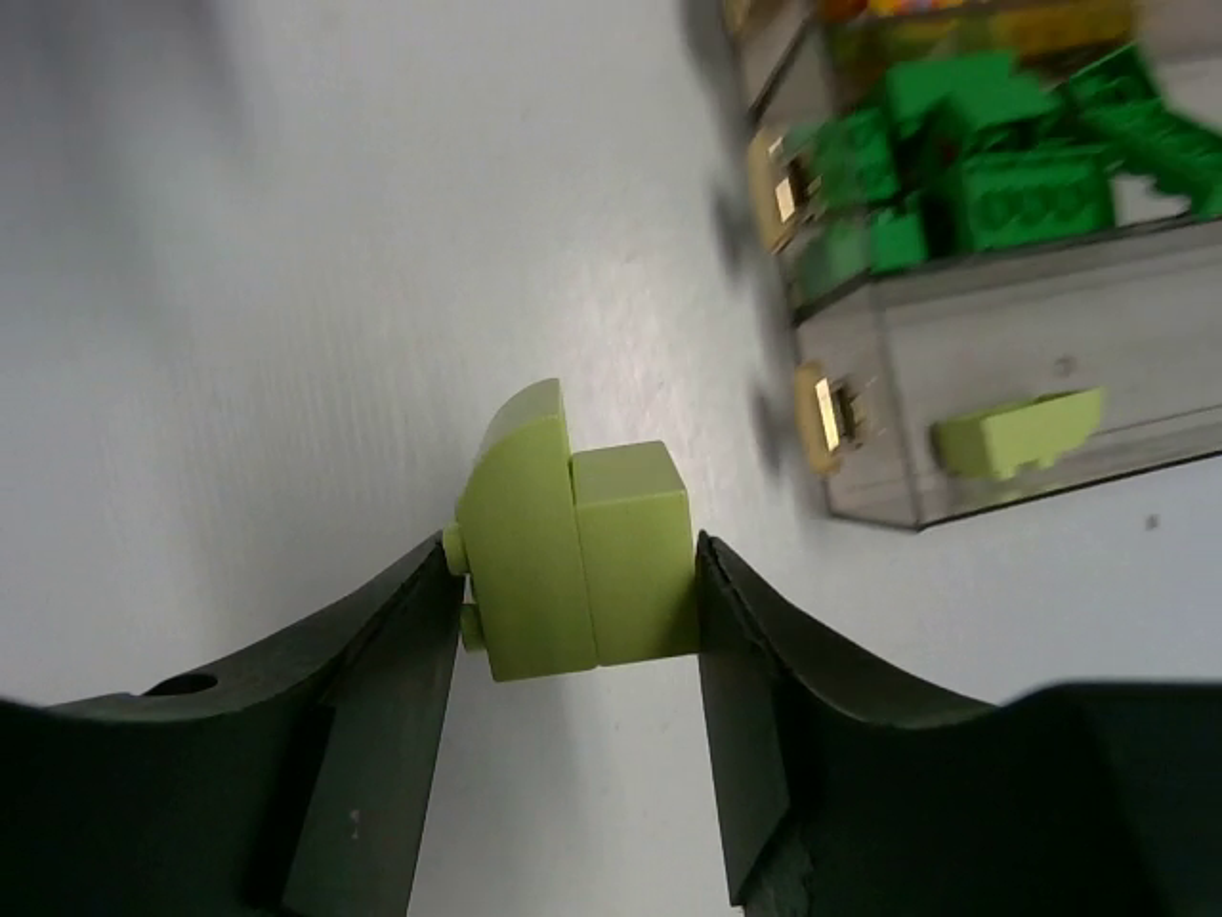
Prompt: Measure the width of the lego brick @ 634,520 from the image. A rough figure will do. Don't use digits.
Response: Two centimetres

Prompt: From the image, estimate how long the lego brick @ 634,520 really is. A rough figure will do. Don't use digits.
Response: Four centimetres

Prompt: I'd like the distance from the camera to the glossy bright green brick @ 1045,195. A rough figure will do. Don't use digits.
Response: Twenty-six centimetres

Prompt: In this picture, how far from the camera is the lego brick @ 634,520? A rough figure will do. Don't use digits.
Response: Thirteen centimetres

